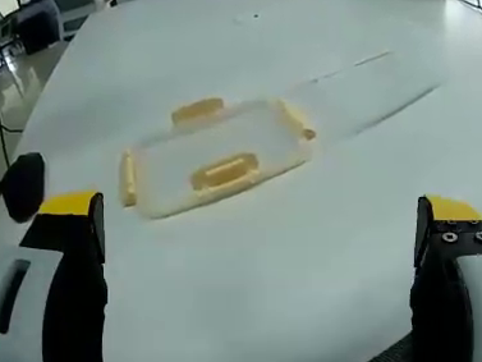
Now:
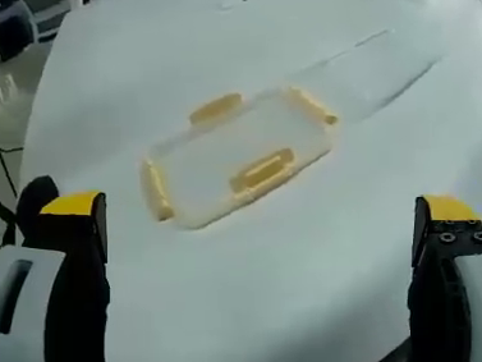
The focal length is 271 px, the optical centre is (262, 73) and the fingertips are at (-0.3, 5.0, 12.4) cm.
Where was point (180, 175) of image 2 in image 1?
[154, 168]
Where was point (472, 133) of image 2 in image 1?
[465, 161]
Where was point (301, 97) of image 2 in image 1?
[284, 110]
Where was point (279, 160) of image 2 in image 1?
[242, 164]
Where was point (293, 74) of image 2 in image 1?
[287, 89]
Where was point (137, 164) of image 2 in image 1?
[119, 154]
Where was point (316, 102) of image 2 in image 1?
[297, 116]
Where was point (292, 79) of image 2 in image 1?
[283, 93]
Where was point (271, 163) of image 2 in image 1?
[233, 165]
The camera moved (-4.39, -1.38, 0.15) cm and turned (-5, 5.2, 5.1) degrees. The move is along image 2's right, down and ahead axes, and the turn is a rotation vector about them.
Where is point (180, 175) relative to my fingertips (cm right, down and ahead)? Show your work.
Same point in image 1: (154, 168)
Lens distortion: too large to triangulate
Depth ≈ 24.8 cm
Right of the camera ≈ -8.2 cm
Down from the camera ≈ 10.1 cm
Offset = (right, down, depth) - fingertips = (-8.2, 10.1, 24.8) - (-0.3, 5.0, 12.4) = (-7.9, 5.1, 12.4) cm
Would the fingertips close on that exact spot? no
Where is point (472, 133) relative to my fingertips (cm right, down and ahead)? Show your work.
Same point in image 1: (465, 161)
Lens distortion: too large to triangulate
Depth ≈ 23.0 cm
Right of the camera ≈ 23.5 cm
Down from the camera ≈ 6.7 cm
Offset = (right, down, depth) - fingertips = (23.5, 6.7, 23.0) - (-0.3, 5.0, 12.4) = (23.8, 1.7, 10.6) cm
Would the fingertips close on that exact spot? no
